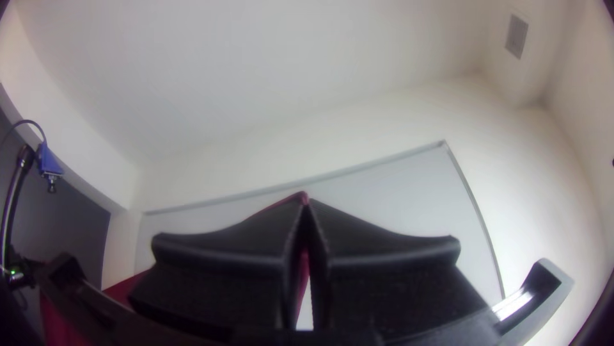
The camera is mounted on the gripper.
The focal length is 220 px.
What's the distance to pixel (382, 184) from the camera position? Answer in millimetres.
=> 869 mm.
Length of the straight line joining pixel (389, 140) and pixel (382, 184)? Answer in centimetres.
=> 21.8 cm.
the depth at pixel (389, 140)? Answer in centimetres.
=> 96.3 cm.
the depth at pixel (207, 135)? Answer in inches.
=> 46.9 in.
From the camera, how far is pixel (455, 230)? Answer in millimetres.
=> 678 mm.
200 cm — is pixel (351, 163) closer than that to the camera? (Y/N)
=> Y.
